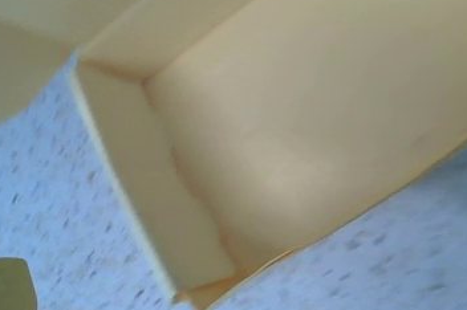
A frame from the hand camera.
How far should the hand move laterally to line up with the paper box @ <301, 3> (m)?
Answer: right: 0.014m
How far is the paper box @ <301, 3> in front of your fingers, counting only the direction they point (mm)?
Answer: ~144mm
